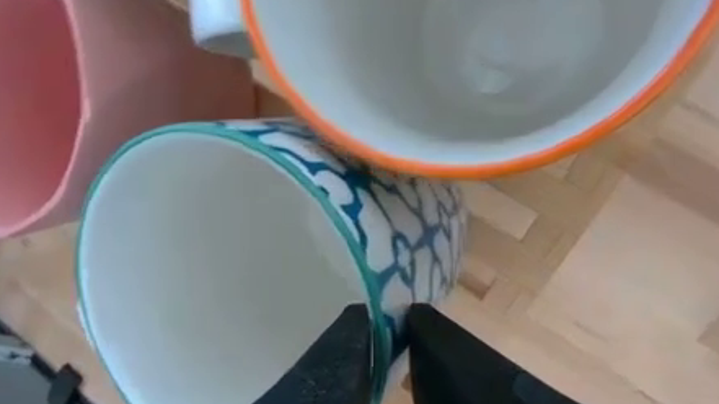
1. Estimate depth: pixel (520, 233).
approx. 14.1 inches
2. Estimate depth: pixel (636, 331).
approx. 13.4 inches
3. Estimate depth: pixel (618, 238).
approx. 13.3 inches
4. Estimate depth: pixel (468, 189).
approx. 14.5 inches
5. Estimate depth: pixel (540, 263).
approx. 14.0 inches
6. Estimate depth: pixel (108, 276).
approx. 5.3 inches
